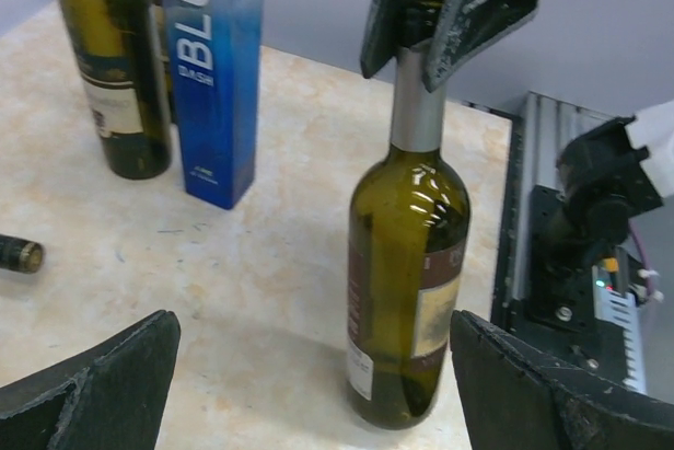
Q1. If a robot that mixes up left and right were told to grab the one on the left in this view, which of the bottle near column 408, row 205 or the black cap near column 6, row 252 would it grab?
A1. the bottle

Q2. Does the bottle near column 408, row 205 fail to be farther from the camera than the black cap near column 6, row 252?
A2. yes

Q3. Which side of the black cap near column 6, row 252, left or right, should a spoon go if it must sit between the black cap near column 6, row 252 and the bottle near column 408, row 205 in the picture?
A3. right

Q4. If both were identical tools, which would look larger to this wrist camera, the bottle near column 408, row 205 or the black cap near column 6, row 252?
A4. the bottle

